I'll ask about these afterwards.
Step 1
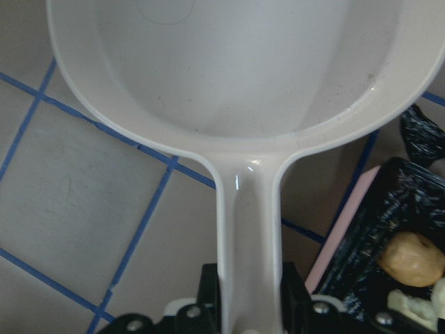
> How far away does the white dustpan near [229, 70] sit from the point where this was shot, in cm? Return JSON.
{"answer_cm": 20.3}
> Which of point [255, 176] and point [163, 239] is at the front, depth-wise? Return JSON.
{"answer": "point [255, 176]"}
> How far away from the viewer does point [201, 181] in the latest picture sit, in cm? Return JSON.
{"answer_cm": 44.3}
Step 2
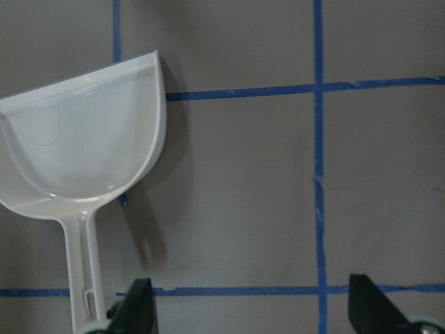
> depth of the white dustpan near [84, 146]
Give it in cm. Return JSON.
{"answer_cm": 42.0}
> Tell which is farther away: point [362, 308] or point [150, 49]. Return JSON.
{"answer": "point [150, 49]"}
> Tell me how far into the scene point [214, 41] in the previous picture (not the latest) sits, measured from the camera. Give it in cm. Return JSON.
{"answer_cm": 20.5}
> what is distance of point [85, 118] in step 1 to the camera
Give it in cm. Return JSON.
{"answer_cm": 47.7}
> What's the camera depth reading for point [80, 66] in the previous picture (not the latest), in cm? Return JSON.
{"answer_cm": 17.6}
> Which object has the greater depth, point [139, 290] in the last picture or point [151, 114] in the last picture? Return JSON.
{"answer": "point [151, 114] in the last picture"}
